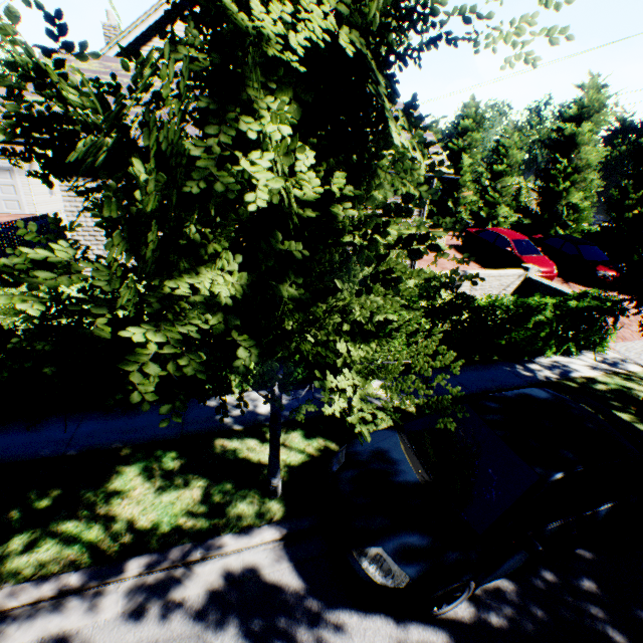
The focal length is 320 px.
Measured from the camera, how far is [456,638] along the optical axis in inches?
134

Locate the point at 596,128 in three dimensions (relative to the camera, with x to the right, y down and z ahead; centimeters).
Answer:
(1767, -1244, 2067)

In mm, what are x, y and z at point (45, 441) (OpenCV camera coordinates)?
(-4634, 2017, 5402)

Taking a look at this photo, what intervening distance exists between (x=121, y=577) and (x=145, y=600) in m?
0.41

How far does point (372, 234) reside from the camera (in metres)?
2.21

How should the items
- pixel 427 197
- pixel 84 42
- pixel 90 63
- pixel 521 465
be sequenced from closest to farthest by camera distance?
1. pixel 84 42
2. pixel 427 197
3. pixel 521 465
4. pixel 90 63

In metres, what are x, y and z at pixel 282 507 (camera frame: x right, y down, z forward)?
(-0.55, 2.63, 4.54)

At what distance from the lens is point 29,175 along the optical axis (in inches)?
99.1

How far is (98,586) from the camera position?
3.64 metres

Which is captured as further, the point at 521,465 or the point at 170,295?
the point at 521,465

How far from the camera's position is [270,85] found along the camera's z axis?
181 cm

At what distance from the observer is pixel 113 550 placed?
154 inches

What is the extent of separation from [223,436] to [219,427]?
0.27 metres

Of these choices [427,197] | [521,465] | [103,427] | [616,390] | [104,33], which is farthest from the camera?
[104,33]

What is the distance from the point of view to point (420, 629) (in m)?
3.45

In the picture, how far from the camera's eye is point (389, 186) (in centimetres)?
310

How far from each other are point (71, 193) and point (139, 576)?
831 cm

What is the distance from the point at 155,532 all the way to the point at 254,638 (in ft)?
5.71

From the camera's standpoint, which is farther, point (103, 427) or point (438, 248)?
point (103, 427)

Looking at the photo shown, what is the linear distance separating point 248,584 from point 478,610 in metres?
2.64

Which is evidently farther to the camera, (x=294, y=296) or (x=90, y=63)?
(x=90, y=63)

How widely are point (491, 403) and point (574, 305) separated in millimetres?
6765

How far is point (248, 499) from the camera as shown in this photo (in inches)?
182
